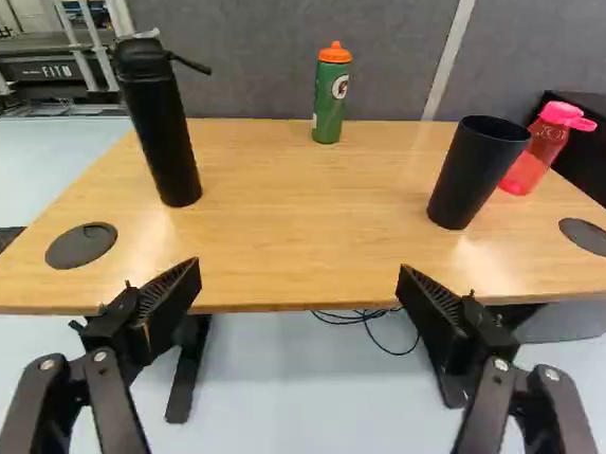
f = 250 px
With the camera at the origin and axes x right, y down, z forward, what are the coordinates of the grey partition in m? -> (-0.021, -0.464, 0.649)
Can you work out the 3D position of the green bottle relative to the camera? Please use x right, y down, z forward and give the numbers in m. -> (0.073, -0.263, 0.573)
